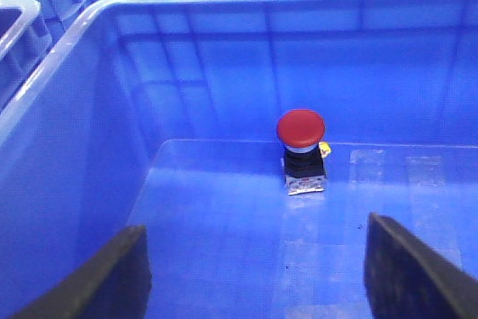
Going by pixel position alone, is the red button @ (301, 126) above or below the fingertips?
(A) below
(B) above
B
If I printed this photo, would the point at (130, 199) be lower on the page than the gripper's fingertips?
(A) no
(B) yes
A
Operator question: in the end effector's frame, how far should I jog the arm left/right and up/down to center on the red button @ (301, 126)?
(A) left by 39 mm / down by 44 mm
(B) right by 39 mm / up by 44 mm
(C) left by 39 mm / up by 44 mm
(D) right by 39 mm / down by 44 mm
D
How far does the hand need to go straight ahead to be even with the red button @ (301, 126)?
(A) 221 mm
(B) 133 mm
A
